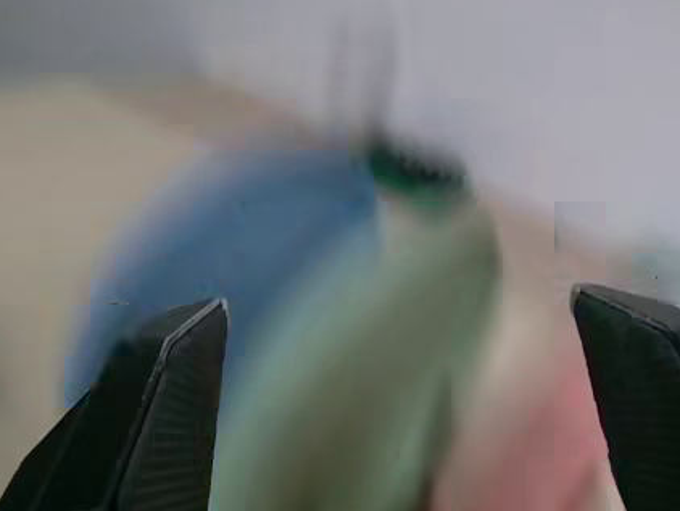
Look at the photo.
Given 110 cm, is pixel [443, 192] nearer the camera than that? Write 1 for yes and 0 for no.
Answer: 1
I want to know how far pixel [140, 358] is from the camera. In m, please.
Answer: about 0.075 m
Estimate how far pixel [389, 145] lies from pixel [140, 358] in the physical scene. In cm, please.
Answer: about 75.3 cm
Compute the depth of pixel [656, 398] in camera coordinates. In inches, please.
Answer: about 3.0 in
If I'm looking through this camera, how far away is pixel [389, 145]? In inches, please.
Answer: about 31.8 in
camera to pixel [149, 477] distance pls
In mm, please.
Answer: about 64 mm
